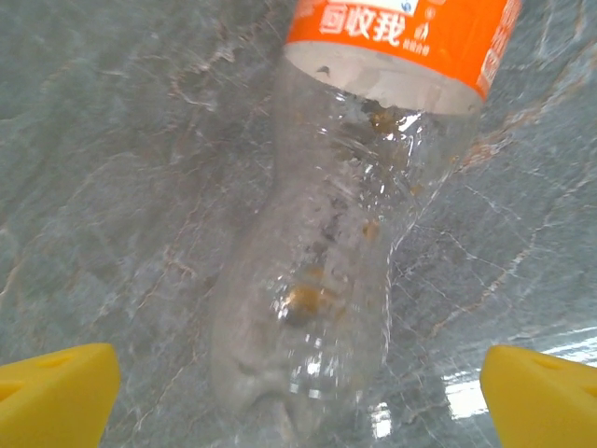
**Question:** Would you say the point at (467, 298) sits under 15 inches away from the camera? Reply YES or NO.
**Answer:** YES

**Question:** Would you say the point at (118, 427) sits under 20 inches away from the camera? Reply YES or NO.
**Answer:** YES

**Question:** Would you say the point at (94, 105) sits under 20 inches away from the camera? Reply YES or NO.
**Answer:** YES

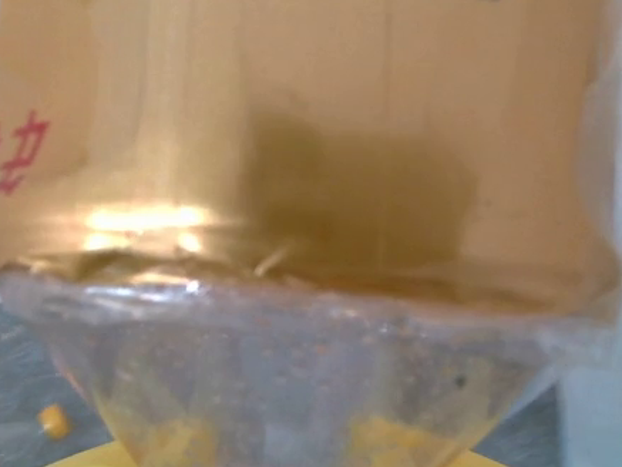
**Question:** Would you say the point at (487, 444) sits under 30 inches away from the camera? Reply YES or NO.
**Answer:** YES

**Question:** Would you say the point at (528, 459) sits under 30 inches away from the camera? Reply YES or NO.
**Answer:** YES

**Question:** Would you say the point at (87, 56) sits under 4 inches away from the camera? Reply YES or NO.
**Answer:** YES

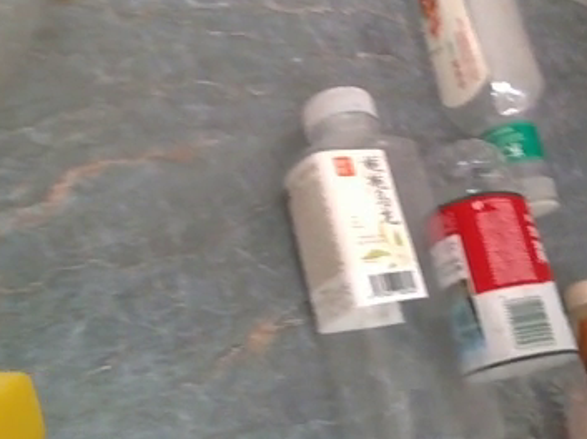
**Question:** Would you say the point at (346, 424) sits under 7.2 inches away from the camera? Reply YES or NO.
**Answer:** NO

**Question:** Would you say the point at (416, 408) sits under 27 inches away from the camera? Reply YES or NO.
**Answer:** YES

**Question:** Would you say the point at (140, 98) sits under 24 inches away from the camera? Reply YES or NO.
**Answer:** YES

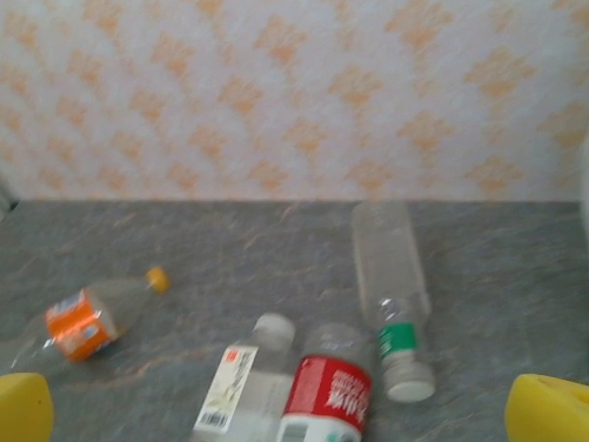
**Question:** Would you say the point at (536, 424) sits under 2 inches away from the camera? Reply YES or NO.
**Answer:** NO

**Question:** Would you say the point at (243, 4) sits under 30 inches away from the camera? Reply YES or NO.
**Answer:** YES

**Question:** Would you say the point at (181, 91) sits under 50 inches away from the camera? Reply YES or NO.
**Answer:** YES

